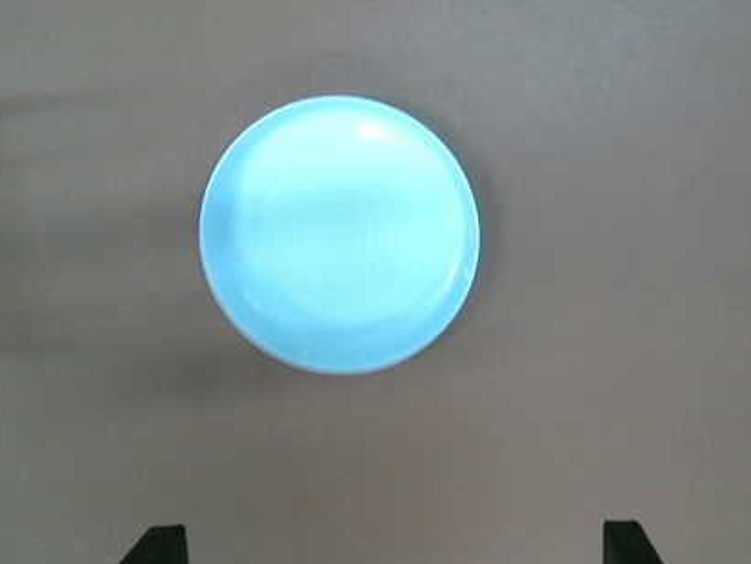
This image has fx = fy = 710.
<question>Teleop here, how wide is the plate so I can set the jaws? No need to be exact. Reply in plain English.</question>
<answer>To fit around the plate, the fingers should spread 18 centimeters.</answer>
